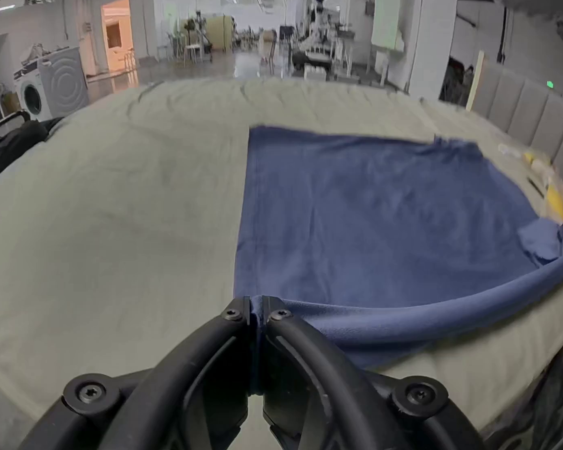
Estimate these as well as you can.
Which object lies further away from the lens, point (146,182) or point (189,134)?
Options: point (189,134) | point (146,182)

point (189,134)

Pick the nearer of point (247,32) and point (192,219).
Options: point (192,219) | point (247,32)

point (192,219)

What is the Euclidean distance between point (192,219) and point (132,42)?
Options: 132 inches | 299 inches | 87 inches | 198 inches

299 inches

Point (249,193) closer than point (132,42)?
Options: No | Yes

Yes

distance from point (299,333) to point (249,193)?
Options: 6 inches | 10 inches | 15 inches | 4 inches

10 inches

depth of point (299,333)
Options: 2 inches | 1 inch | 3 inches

3 inches

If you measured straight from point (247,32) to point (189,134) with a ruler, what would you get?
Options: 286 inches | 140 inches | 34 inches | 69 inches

286 inches

